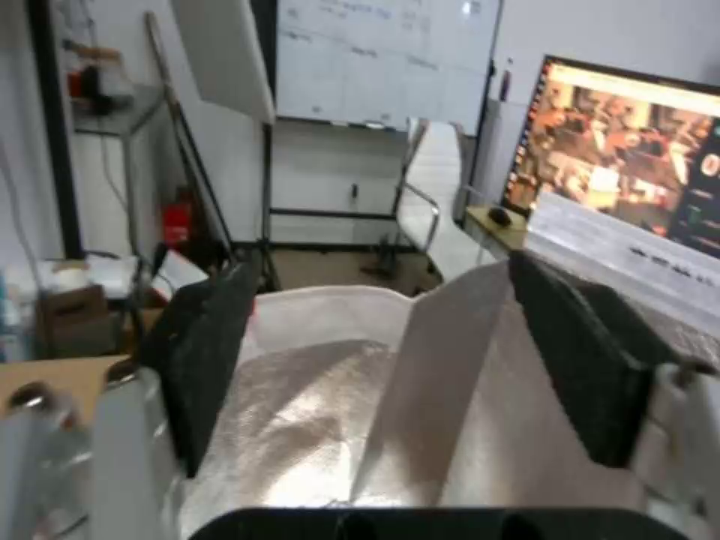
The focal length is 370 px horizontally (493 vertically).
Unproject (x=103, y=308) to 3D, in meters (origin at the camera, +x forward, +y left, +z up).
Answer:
(0.858, 0.609, -0.073)

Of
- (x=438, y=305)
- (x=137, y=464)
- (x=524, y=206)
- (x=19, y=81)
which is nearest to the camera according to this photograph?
(x=137, y=464)

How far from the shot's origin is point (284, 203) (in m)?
2.888

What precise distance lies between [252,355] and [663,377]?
17.2cm

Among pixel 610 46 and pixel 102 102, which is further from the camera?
pixel 610 46

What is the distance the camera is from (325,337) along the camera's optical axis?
22.2 cm

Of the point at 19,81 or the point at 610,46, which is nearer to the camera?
the point at 19,81

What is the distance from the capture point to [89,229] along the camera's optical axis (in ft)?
4.837

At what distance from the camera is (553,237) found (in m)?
0.250

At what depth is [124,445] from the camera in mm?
66

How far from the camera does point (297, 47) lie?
2432 mm

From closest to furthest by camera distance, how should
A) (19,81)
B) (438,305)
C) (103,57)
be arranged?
(438,305)
(19,81)
(103,57)

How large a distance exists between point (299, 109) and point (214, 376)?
2.620 meters

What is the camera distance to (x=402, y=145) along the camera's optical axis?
120.15 inches

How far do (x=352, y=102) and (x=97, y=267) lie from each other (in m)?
1.974

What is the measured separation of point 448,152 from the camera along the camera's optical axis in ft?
8.247

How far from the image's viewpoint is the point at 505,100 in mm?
3102

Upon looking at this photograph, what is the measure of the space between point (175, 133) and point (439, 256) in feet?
6.050

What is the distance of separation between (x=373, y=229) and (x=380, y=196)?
0.217m

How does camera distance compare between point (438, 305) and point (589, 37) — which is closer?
point (438, 305)

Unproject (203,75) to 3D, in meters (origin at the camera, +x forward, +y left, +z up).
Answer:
(1.584, 0.686, 0.628)

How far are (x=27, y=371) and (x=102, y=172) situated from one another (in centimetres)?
110.8

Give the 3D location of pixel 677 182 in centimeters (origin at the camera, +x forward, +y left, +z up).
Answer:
(98.9, -86.4, 17.4)
